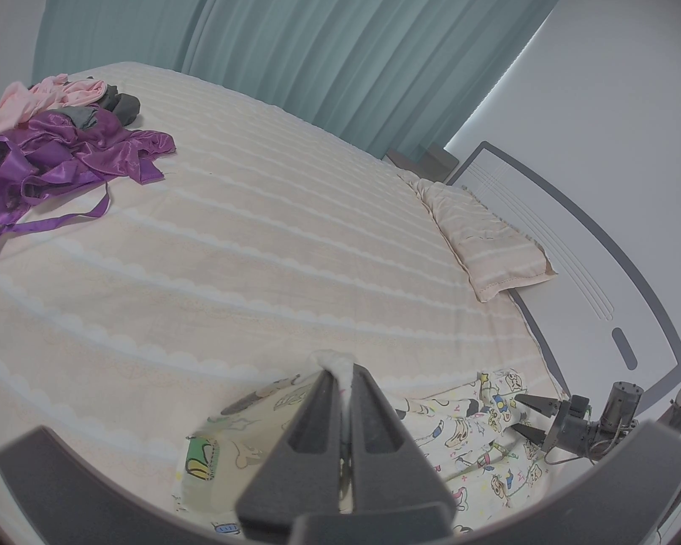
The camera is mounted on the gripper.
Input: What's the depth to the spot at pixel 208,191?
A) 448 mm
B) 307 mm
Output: B)
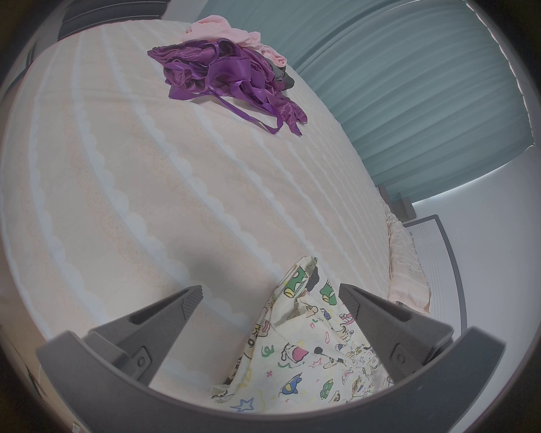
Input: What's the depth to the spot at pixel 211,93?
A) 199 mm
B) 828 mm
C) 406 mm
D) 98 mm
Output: A)
